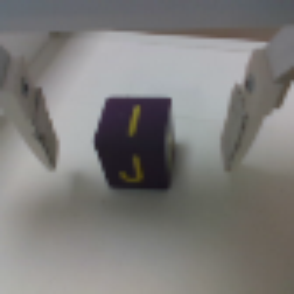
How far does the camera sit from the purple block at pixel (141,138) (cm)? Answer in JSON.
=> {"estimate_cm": 16}
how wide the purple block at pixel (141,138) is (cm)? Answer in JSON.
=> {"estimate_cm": 3}
